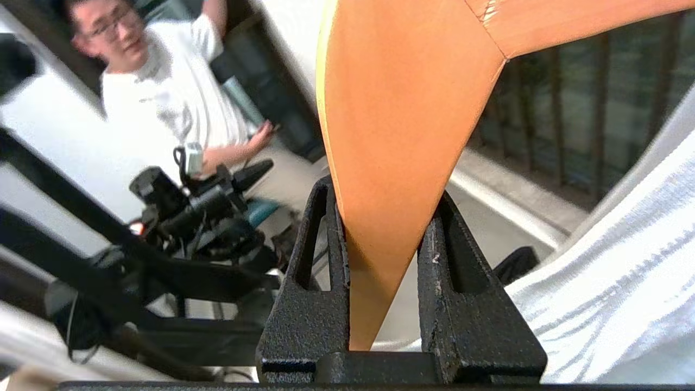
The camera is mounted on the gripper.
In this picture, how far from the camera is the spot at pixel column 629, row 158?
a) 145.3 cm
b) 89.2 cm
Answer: b) 89.2 cm
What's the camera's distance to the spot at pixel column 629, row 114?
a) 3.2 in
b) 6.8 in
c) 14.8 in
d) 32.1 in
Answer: d) 32.1 in
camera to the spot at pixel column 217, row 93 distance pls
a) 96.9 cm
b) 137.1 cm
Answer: b) 137.1 cm
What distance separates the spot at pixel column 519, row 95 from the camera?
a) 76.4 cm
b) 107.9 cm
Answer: b) 107.9 cm
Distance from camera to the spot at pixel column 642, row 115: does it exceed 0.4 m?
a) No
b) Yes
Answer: b) Yes
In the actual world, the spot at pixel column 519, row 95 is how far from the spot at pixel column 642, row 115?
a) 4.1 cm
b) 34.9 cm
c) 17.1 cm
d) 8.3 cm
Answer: b) 34.9 cm
